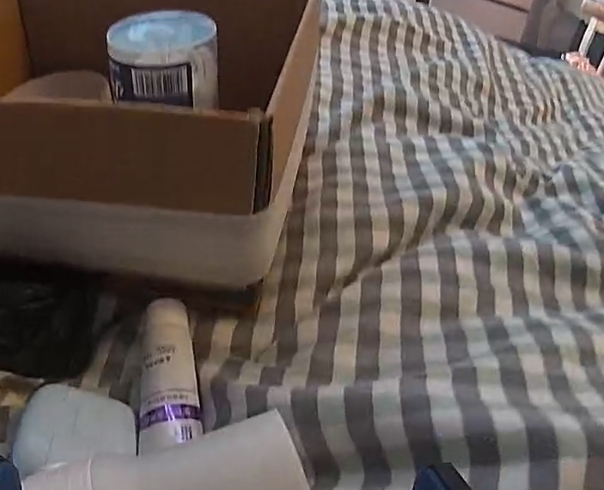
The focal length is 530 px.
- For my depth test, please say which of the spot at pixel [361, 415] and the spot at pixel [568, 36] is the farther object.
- The spot at pixel [568, 36]
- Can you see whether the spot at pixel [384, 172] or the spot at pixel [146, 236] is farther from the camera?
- The spot at pixel [384, 172]
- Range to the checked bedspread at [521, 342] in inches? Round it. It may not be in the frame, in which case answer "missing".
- 8 in
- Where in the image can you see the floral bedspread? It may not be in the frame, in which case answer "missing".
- missing
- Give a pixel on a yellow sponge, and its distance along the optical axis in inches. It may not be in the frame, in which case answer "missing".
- missing
